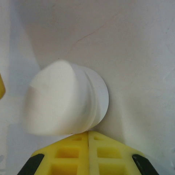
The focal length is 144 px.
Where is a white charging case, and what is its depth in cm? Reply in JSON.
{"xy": [63, 98], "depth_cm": 6.9}
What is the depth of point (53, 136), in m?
0.130
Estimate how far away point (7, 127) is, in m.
0.216
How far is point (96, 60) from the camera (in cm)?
9.1
